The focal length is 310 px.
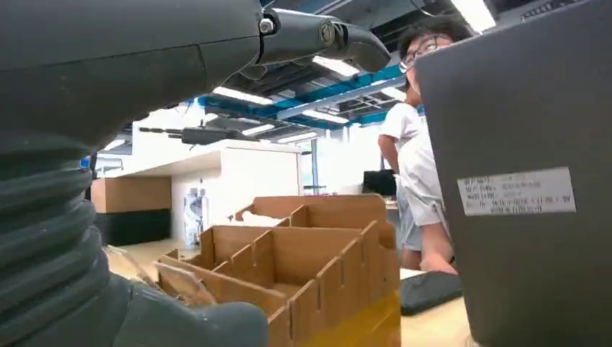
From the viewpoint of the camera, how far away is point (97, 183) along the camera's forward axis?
1042mm

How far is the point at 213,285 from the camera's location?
0.224 m

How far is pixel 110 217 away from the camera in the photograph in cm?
99.1
